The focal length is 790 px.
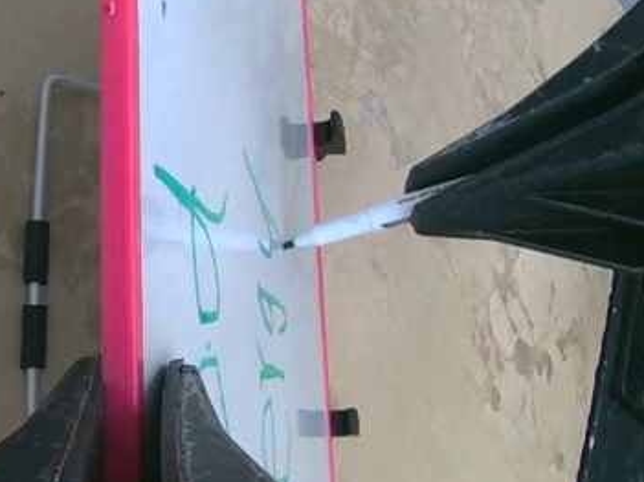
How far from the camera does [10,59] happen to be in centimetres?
32.4

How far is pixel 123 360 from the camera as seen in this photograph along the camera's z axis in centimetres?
12.4

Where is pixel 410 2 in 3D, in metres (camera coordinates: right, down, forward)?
(0.056, -0.161, 0.552)

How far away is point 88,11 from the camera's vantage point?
0.359m

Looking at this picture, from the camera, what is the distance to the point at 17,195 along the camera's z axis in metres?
0.315

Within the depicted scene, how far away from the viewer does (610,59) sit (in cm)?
25.8

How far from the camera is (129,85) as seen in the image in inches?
5.37

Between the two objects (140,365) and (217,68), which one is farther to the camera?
(217,68)

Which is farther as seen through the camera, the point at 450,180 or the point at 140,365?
the point at 450,180

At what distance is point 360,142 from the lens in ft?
1.592

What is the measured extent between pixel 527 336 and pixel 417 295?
11.7cm

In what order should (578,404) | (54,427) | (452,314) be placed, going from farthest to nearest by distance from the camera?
(578,404) > (452,314) > (54,427)

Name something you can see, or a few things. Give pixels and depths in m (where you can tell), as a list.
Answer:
- marker (344, 226)
- whiteboard (215, 6): 0.214 m

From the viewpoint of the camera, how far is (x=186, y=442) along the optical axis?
0.099 meters

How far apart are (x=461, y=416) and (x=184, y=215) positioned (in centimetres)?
37.6

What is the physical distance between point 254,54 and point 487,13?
0.394 metres

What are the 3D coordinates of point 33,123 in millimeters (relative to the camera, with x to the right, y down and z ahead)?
(-125, -51, 326)

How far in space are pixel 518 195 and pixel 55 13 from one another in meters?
0.218
